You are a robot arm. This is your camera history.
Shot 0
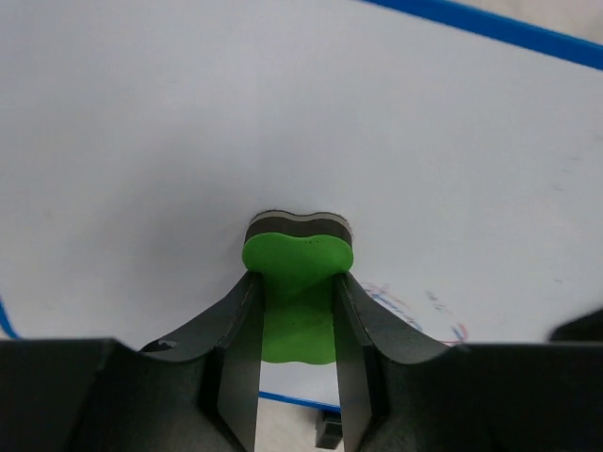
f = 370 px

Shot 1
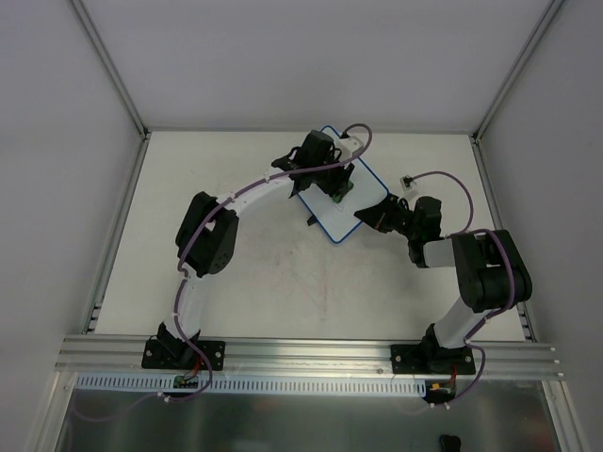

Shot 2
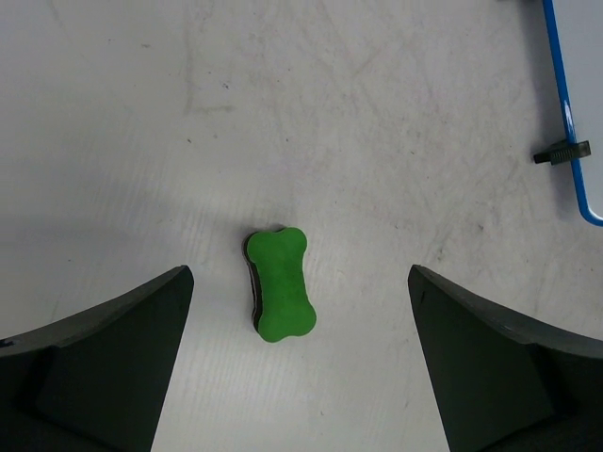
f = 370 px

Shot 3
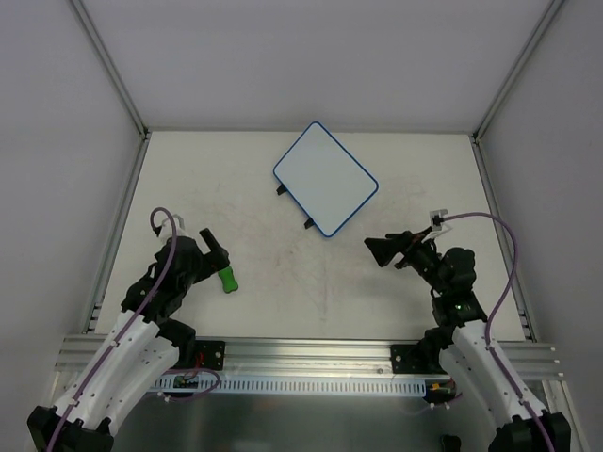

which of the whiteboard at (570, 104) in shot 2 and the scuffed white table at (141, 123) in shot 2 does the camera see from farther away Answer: The whiteboard.
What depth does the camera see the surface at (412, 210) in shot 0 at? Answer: 13.3 cm.
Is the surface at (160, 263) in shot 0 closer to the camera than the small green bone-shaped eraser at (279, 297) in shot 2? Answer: Yes.
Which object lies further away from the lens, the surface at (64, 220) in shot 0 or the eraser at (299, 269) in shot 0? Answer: The surface at (64, 220) in shot 0.
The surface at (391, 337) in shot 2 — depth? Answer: 29.1 cm.
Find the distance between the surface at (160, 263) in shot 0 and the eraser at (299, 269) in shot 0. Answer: 7.3 cm.
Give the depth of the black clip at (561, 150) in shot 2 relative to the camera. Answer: 32.2 cm.
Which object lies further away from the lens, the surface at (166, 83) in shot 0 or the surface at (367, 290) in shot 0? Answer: The surface at (367, 290) in shot 0.
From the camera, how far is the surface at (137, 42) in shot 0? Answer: 11.8 cm.
